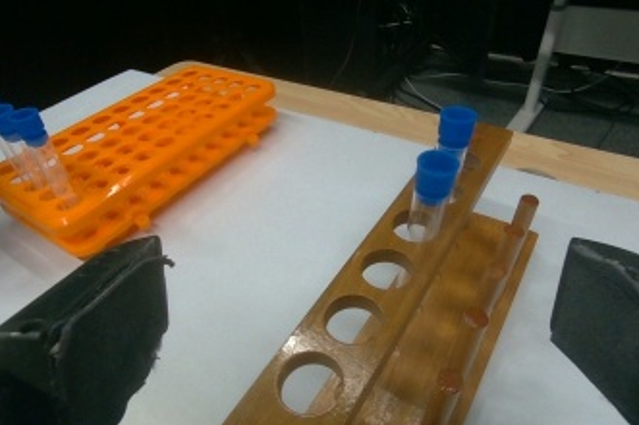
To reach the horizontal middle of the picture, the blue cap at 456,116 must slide left.
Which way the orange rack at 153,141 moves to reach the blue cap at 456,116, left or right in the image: right.
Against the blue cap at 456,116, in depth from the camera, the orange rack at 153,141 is farther.
